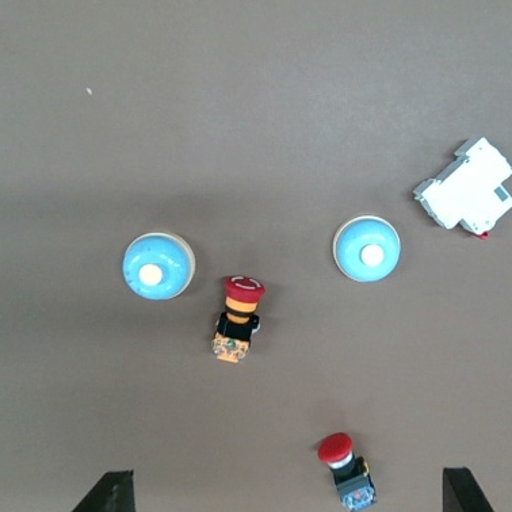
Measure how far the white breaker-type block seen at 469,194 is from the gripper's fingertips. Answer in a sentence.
The straight-line distance between the gripper tips and the white breaker-type block seen at 469,194 is 365 millimetres.
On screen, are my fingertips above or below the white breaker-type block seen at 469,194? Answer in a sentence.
The fingertips appear below the white breaker-type block seen at 469,194 in the image.
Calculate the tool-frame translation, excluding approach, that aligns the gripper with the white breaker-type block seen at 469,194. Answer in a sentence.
It's 145 millimetres right and 107 millimetres up in the gripper's frame.
